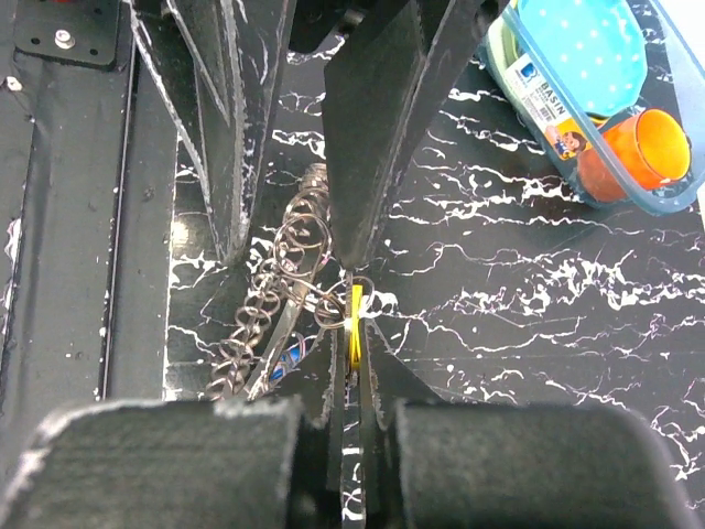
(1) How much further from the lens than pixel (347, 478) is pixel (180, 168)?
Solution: Around 0.280 meters, I think.
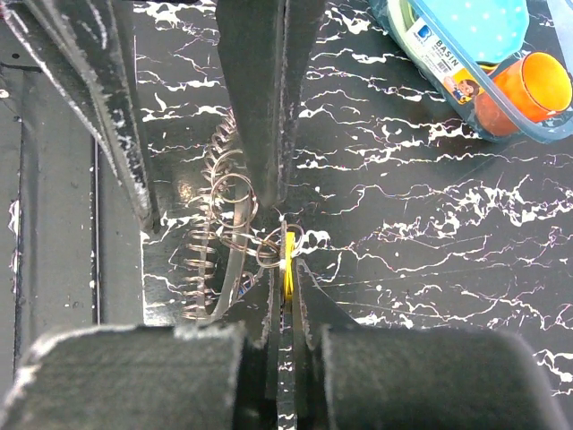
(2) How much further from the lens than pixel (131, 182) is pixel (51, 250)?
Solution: Around 0.235 meters, I think.
